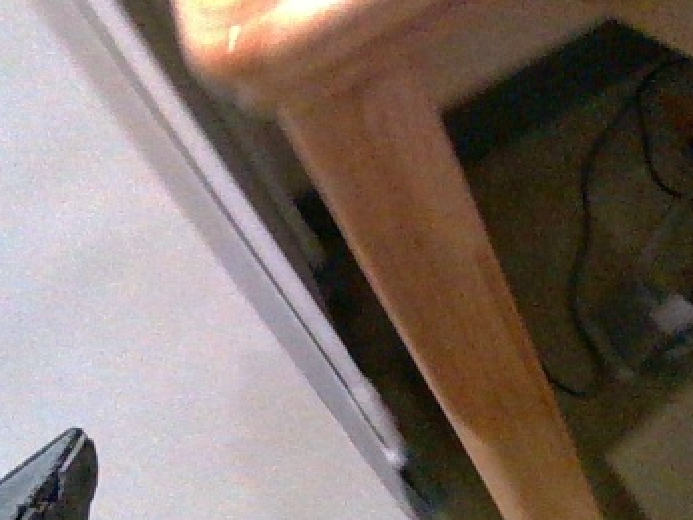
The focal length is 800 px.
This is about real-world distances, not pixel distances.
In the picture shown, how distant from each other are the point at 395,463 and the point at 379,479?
1.73 inches

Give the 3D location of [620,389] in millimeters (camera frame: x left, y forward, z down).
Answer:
(-331, 954, 157)

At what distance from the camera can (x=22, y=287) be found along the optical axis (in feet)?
1.617

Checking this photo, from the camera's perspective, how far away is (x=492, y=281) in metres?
0.256

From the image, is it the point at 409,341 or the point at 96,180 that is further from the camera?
the point at 96,180

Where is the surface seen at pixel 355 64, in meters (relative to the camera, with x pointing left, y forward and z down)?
(-0.002, 0.188, -0.045)

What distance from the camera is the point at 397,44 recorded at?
186 millimetres

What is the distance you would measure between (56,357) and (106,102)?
0.170m

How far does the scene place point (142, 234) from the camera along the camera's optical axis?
51.1 centimetres

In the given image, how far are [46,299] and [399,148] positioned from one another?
360 mm

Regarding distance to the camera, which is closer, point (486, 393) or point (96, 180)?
point (486, 393)

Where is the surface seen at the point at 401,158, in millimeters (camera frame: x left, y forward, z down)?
(-14, 211, -27)

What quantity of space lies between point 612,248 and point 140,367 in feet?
2.625

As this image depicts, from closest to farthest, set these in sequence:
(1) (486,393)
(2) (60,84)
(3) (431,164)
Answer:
(3) (431,164), (1) (486,393), (2) (60,84)

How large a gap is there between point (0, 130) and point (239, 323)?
0.201 metres

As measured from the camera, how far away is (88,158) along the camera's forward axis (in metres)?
0.481

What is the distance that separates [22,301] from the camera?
49.6cm

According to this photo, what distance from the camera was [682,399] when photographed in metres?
0.900

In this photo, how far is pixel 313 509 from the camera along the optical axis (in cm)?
66.4

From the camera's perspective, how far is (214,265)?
539mm

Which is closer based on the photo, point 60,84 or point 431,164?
point 431,164

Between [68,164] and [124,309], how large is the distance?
0.335ft

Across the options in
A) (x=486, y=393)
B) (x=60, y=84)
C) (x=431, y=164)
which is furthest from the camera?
(x=60, y=84)
